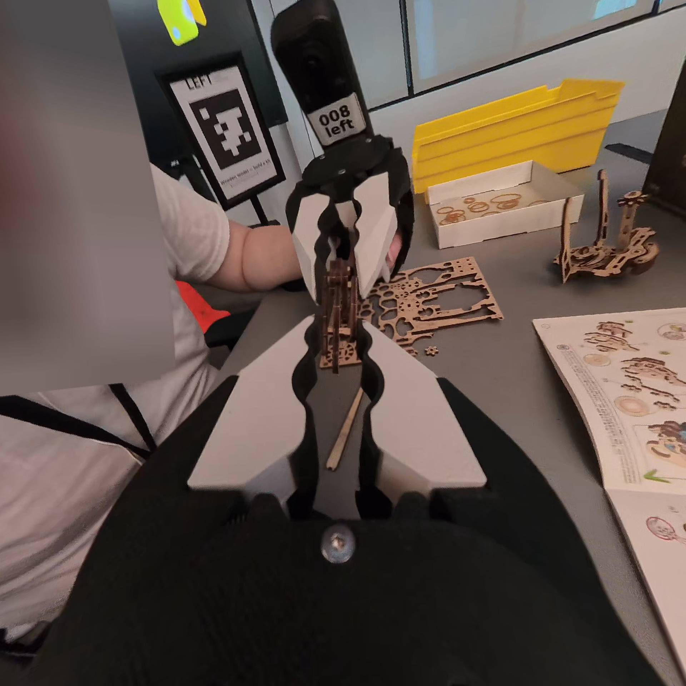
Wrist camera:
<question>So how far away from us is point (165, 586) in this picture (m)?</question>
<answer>0.045</answer>
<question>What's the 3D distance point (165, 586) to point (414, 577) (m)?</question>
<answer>0.039</answer>
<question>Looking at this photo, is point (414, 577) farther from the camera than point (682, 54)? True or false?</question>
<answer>False.</answer>
